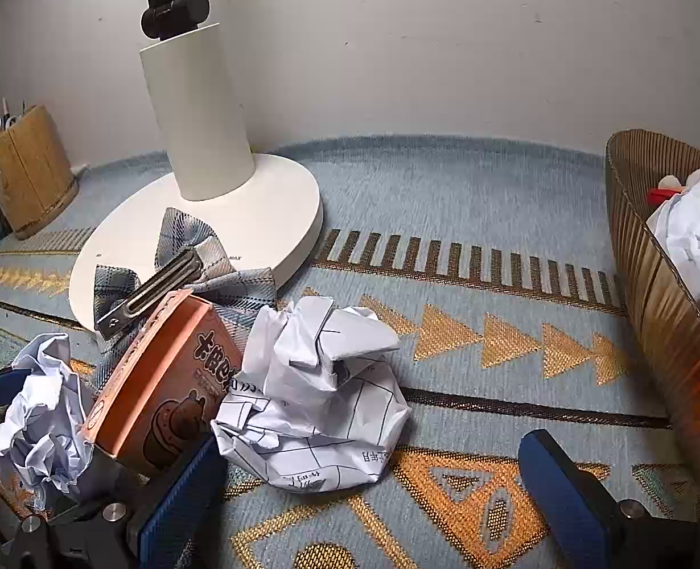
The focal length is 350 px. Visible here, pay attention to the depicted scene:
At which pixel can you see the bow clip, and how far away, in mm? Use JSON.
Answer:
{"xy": [183, 273], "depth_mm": 116}

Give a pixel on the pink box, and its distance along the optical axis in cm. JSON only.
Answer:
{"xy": [166, 381], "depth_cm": 8.6}

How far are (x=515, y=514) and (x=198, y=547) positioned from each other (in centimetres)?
10.5

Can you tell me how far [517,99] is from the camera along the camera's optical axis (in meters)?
0.18

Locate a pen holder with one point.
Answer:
(32, 170)

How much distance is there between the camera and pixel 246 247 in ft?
0.51

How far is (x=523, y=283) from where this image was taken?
0.15 m

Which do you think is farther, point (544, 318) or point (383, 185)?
point (383, 185)

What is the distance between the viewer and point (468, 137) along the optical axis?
20.6 cm

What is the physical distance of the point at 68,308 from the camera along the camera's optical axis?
0.17 meters

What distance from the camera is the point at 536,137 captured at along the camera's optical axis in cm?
19.1

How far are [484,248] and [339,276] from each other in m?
0.07

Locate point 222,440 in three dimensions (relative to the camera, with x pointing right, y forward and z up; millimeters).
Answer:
(-36, 84, -41)

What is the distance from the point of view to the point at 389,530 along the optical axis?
0.283 ft

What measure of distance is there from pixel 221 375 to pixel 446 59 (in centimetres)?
20.5

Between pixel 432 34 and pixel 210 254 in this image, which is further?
pixel 432 34

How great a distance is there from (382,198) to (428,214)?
0.03 m

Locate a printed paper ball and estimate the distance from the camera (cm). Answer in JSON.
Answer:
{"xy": [320, 392], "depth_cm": 8.5}

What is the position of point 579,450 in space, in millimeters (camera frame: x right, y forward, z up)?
(83, 96, -57)

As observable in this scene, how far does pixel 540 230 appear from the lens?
0.18 m

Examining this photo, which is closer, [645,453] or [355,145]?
[645,453]
